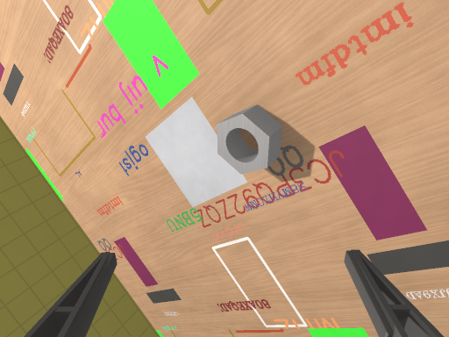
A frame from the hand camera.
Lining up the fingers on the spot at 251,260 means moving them 2.1 cm to the right and 11.6 cm down.
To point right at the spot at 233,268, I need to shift 0.6 cm to the right and 13.7 cm down.
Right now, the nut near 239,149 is 11.6 cm from the gripper tips.
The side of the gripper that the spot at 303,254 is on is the right.
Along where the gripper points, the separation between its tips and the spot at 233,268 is 14.0 cm.
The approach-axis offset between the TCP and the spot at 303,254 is 10.2 cm.
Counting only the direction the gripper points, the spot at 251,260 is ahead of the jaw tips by 12.9 cm.
